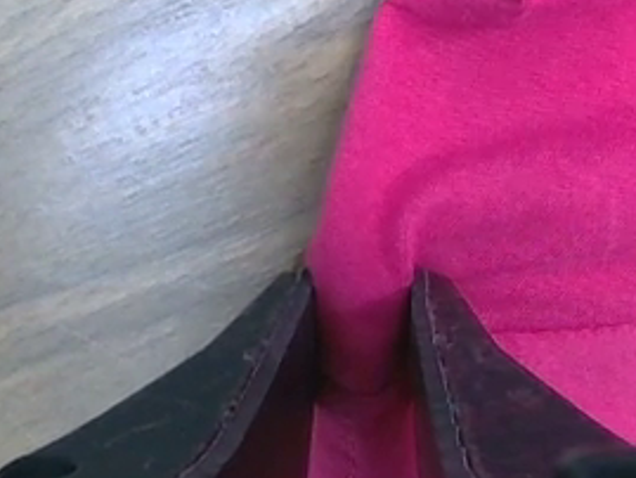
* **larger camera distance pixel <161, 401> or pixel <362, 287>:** pixel <362, 287>
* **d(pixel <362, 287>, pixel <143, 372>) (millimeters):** 41
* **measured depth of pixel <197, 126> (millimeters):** 147
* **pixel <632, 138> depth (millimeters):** 138
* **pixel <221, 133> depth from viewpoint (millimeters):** 147
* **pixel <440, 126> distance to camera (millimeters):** 140
